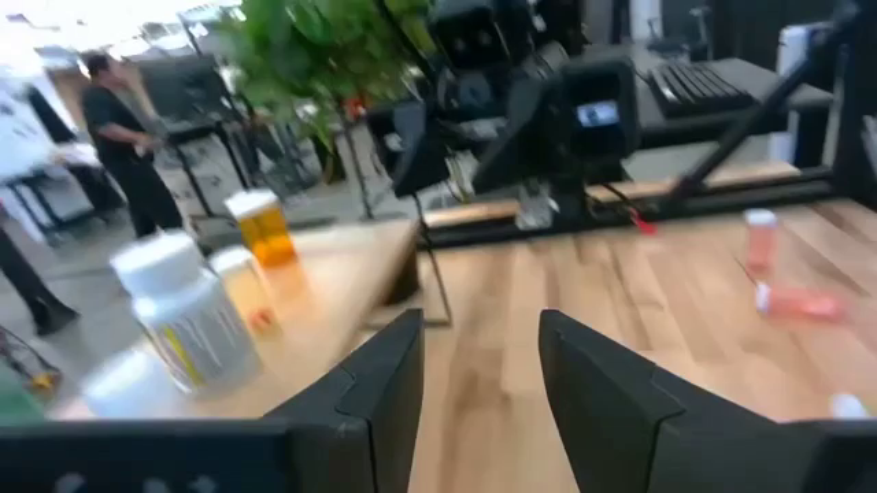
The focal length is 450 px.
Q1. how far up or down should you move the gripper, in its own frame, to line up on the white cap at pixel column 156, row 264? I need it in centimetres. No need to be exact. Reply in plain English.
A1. The gripper should go 4 cm down.

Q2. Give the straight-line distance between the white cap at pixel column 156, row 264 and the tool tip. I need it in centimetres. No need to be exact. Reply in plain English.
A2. 21 cm, roughly.

